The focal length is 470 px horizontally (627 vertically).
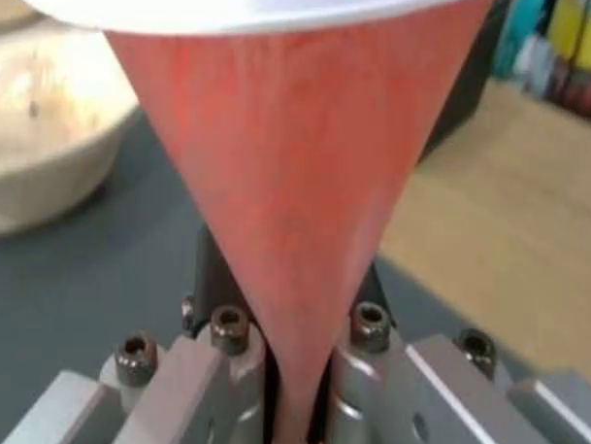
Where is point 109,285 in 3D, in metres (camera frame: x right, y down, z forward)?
(-0.129, 0.033, 0.315)

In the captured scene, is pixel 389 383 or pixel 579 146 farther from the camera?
pixel 579 146

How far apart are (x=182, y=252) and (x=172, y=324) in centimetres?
5.0

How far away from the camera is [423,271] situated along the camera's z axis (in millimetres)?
353

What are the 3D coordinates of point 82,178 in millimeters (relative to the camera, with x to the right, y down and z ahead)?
(-156, -24, 329)

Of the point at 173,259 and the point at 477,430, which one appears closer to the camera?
the point at 477,430

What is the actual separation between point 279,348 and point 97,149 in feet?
0.843

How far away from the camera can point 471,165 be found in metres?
0.429

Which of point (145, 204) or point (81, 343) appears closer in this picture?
point (81, 343)

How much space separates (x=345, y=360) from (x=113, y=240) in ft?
0.913

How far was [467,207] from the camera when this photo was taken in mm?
398

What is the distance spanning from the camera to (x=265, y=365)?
0.102 metres

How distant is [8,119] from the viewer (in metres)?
0.362

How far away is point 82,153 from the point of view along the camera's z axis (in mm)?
298

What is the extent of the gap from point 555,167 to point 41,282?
1.385 feet

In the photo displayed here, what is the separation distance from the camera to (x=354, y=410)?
4.02 inches

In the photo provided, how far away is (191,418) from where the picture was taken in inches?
2.84

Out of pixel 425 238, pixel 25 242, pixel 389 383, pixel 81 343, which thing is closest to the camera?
pixel 389 383

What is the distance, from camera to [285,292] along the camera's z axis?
8.5cm

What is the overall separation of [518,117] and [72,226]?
0.410 meters

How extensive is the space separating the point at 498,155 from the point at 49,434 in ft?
1.431

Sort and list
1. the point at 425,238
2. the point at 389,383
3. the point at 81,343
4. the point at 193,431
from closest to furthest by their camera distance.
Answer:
1. the point at 193,431
2. the point at 389,383
3. the point at 81,343
4. the point at 425,238

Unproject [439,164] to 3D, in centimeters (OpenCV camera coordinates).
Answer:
(12.1, -3.7, 42.6)
